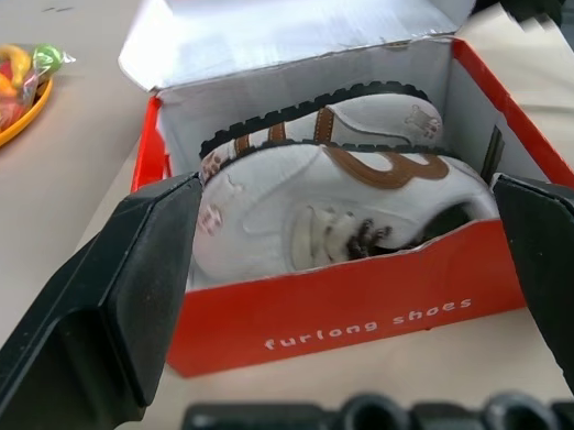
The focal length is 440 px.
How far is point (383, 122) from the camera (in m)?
0.215
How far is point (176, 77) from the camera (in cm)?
23.4
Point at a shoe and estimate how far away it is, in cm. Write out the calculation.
Position in the image: (377, 113)
Edges: (202, 145), (437, 110)
Size in pixels = sqrt((437 - 202)^2 + (145 - 110)^2) = 238 px
True size: about 12.0 cm
Distance = focal length * true size / size in pixels = 440 * 12.0 / 238 = 22.2 cm
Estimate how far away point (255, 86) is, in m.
0.237
